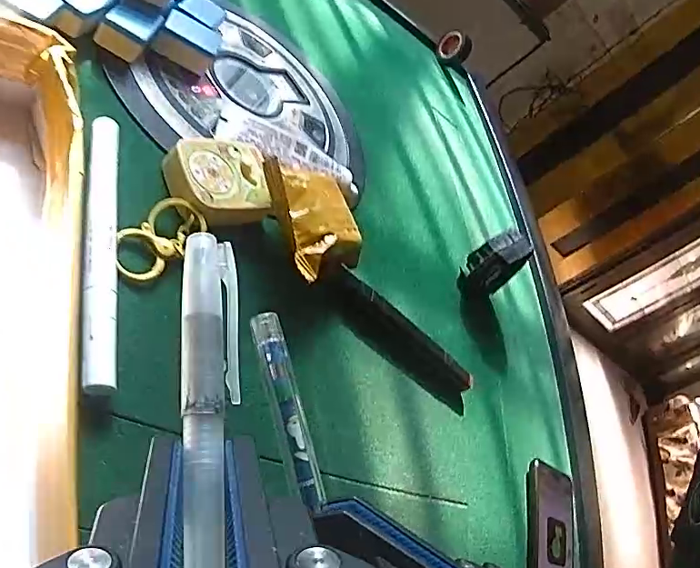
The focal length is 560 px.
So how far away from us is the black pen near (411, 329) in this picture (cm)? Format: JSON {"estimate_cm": 36.5}
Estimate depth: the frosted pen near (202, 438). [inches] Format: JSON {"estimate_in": 4.6}
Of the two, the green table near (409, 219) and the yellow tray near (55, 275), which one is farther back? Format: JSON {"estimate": "green table"}
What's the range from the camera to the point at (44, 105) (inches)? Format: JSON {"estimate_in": 8.2}
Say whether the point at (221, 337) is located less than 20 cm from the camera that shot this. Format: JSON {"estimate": true}
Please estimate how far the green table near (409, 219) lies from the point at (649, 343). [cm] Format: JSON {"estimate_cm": 369.8}
